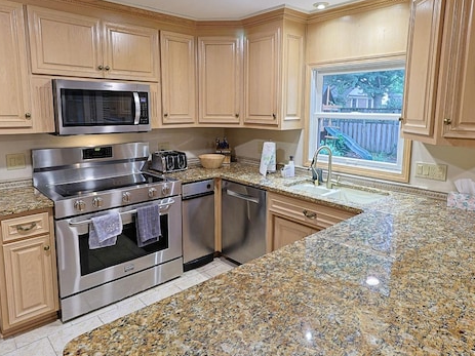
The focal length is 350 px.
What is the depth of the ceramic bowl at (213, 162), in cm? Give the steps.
Endpoints: (198, 157), (225, 157)
True size ≈ 27.2 cm
Size in the image = 225 − 198 = 27 px
Distance = focal length × true size / size in the image = 350 × 27.2 / 27 = 352.6 cm
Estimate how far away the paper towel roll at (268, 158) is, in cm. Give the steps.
Endpoints: (266, 141), (265, 176)
True size ≈ 32.9 cm
Size in the image = √((266 − 265)² + (176 − 141)²) = 35 px
Distance = focal length × true size / size in the image = 350 × 32.9 / 35 = 329.0 cm
